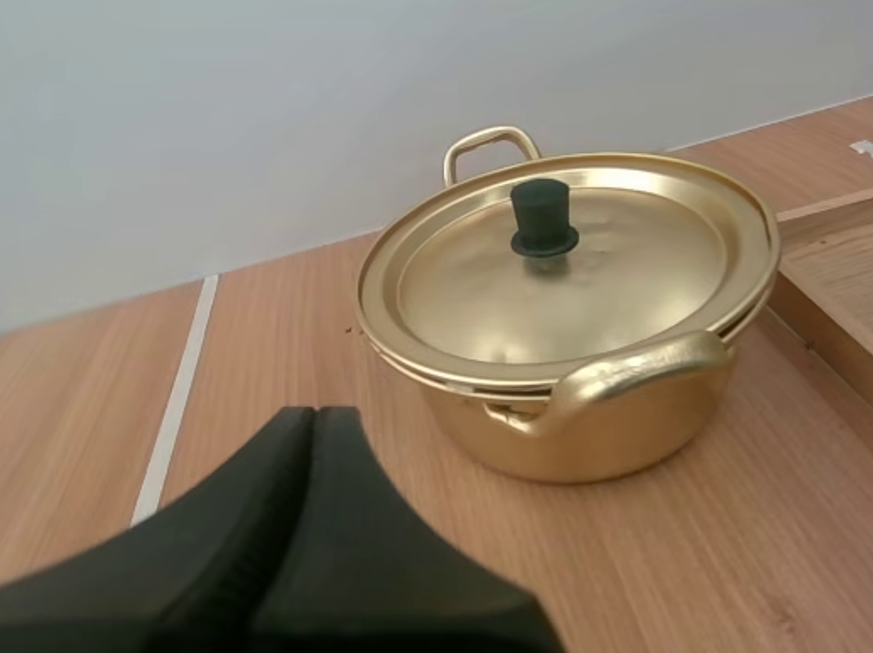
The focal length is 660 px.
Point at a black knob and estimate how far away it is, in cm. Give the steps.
Pixel: (544, 218)
Opposite edges: (543, 177), (545, 256)
Span in the image = sqrt((545 - 543)^2 + (256 - 177)^2) = 79 px
Physical span ≈ 3.3 cm
Depth = focal length * physical span / span in the image = 660 * 3.3 / 79 = 27.6 cm
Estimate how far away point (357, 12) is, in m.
0.407
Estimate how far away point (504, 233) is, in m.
0.292
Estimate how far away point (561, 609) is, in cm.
22.1
